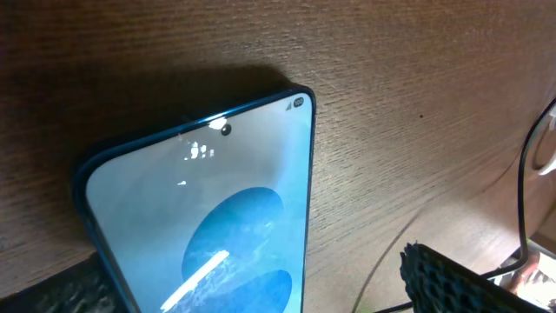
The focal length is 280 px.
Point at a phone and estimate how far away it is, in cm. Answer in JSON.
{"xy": [192, 194], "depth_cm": 8.3}
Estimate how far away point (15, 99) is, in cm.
6.4
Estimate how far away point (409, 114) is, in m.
0.152
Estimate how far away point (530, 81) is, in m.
0.224
